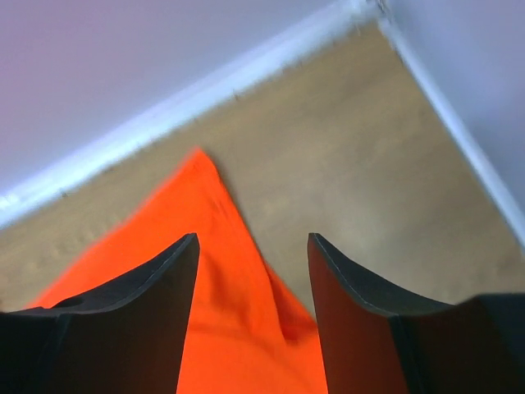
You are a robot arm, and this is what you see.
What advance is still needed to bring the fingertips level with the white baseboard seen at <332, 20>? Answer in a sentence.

Counting only the direction the gripper points, the white baseboard seen at <332, 20> is ahead of the jaw tips by 311 millimetres.

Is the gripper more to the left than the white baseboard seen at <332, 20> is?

yes

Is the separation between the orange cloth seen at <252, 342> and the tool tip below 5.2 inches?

no

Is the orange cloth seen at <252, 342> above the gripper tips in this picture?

No.

